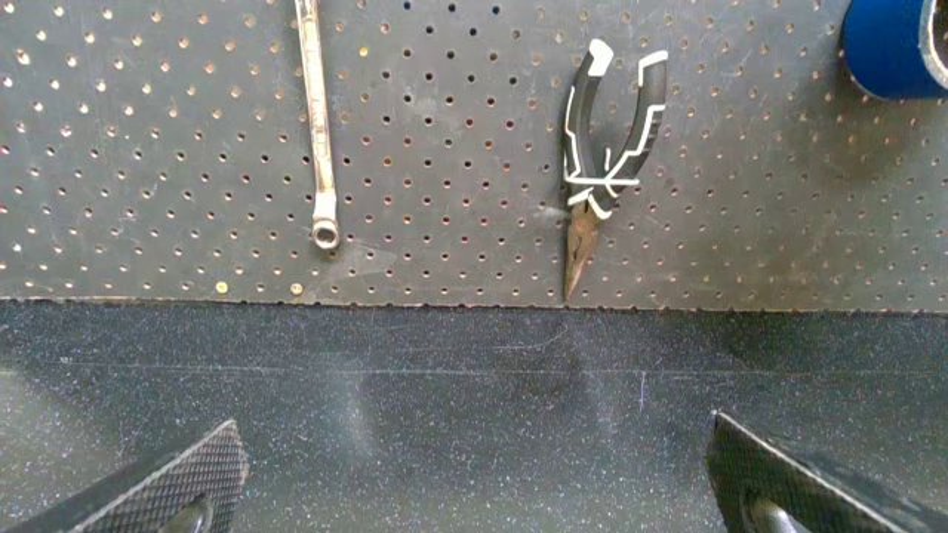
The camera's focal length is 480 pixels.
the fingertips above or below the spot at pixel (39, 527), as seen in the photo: above
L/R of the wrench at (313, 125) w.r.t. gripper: left
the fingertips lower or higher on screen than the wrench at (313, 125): lower
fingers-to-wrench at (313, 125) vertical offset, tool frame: up 2.2 cm
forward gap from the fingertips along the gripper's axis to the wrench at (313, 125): 22.3 cm
